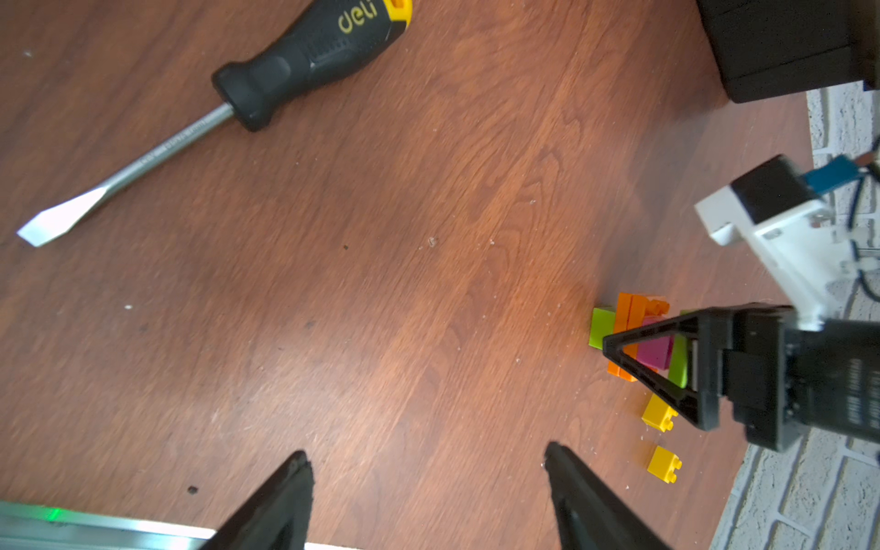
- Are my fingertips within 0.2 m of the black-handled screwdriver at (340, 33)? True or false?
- True.
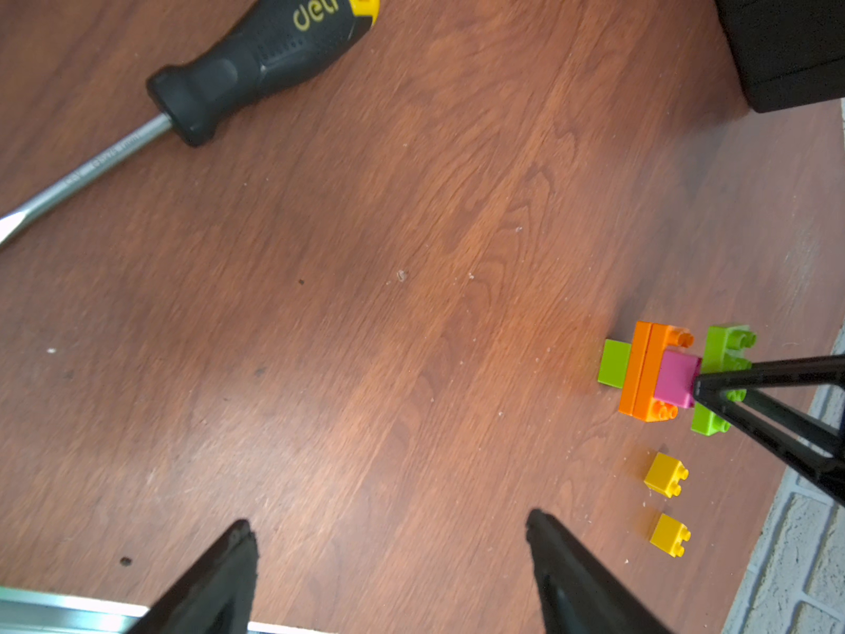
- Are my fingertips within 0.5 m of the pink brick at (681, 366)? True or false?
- True.
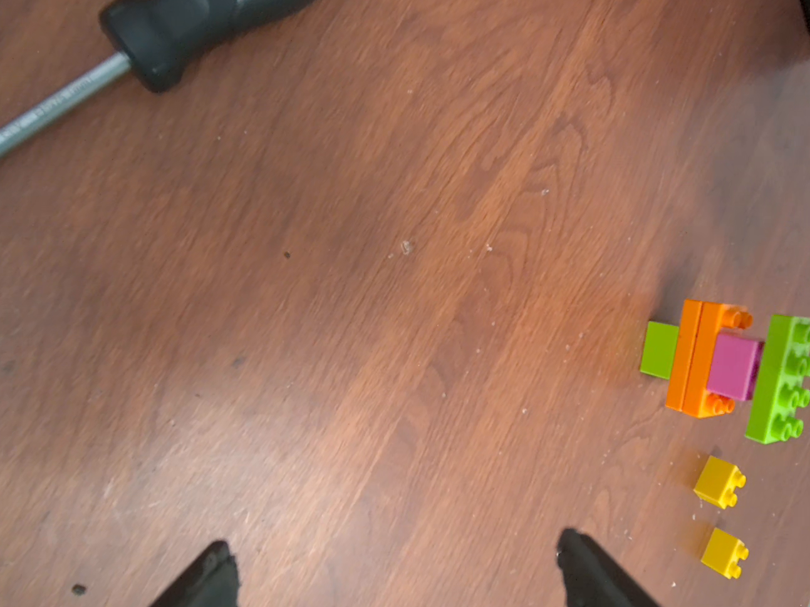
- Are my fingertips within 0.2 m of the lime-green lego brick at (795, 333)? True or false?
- False.
